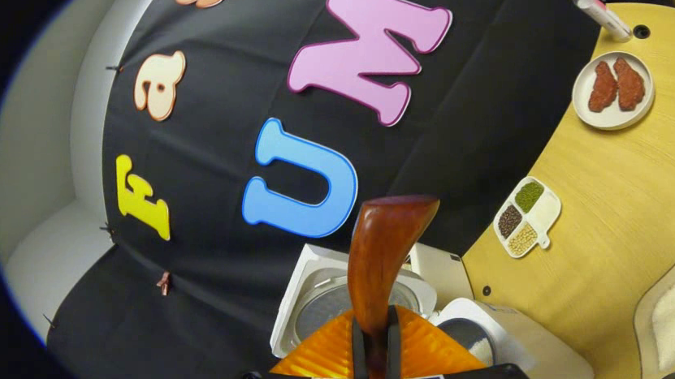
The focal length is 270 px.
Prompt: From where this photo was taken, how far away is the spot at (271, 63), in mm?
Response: 554

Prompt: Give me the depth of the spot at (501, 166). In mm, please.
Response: 564

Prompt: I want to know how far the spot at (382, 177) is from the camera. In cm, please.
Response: 63.5

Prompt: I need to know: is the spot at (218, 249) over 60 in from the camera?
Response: no

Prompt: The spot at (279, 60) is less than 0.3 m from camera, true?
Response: no

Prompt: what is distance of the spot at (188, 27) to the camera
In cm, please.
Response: 52.7

